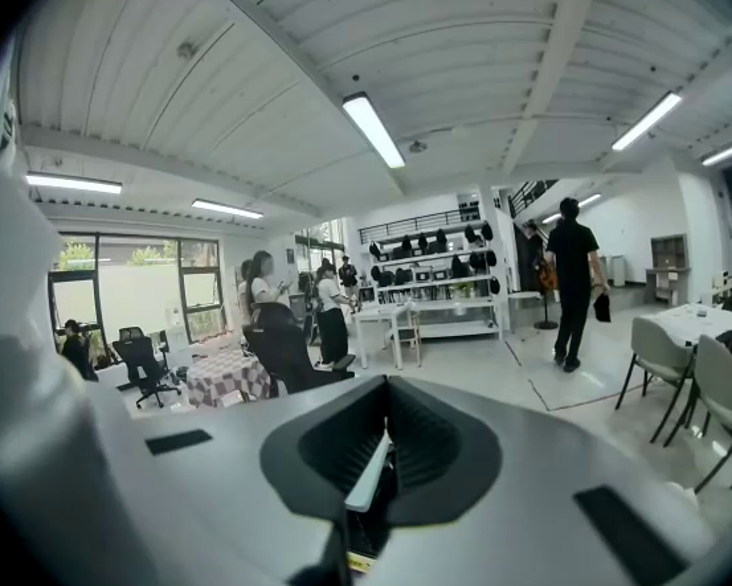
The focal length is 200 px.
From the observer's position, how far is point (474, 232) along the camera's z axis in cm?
276.0

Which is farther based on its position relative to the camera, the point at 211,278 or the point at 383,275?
the point at 211,278

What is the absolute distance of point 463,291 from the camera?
3215mm

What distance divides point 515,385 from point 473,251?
1953 millimetres

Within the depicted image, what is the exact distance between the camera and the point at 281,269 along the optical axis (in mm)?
5019

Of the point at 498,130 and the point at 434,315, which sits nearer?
the point at 498,130

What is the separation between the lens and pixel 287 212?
3982 mm

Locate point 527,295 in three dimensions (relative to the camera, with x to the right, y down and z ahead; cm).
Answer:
(257.6, 8.5, 260.5)

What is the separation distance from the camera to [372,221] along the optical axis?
5.812m

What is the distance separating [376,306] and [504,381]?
2.002 metres

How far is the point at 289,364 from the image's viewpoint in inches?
46.08

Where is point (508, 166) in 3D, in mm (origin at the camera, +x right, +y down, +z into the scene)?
(2374, -2137, 2459)

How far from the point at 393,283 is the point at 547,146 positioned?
351.4 cm

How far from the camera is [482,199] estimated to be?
117.08 inches

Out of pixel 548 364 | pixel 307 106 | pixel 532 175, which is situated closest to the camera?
pixel 307 106

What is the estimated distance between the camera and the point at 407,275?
337.5cm

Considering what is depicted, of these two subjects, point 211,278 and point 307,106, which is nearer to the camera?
point 307,106

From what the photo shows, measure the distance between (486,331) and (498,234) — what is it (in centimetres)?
164.5

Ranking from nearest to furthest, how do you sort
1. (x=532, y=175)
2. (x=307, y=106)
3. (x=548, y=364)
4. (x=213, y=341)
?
(x=307, y=106) → (x=548, y=364) → (x=532, y=175) → (x=213, y=341)

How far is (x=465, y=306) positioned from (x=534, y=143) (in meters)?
2.833

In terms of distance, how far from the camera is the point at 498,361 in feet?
6.955

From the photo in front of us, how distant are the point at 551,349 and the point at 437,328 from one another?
1.917 meters

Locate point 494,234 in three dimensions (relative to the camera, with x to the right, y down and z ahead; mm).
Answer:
(2150, -967, 2851)
